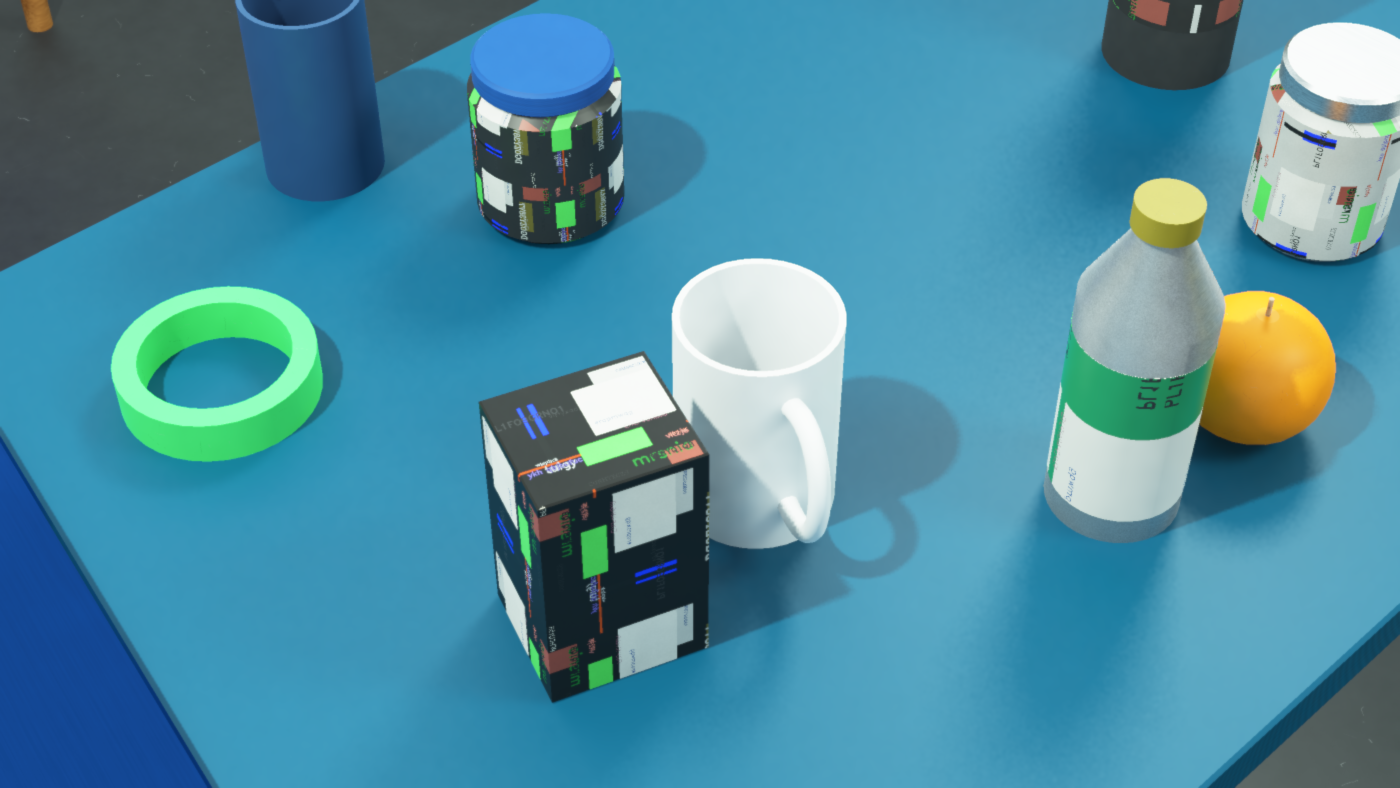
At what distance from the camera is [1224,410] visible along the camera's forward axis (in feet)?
3.280

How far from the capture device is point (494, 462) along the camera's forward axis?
0.885 m

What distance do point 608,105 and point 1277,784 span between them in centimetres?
89.2

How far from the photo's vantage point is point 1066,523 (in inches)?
39.23

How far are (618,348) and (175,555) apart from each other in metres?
0.244

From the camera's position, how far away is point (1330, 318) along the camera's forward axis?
3.609 ft

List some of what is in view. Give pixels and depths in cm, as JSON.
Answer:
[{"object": "box", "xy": [598, 523], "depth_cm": 85.7}, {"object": "bottle", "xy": [1136, 372], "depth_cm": 91.4}]

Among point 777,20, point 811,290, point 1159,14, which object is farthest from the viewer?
point 777,20

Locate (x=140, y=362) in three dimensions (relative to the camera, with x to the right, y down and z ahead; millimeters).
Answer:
(-276, -16, 1050)

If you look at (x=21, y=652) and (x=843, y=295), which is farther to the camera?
(x=843, y=295)

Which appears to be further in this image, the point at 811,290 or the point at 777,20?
the point at 777,20

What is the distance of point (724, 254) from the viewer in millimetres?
1135

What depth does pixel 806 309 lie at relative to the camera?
3.181 feet

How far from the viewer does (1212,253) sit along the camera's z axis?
3.728ft

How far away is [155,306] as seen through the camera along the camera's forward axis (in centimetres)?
106.9

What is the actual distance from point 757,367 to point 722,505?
75mm

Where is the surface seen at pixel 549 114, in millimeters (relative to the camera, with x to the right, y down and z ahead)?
(-76, -141, 1077)

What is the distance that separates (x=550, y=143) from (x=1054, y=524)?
1.048 feet
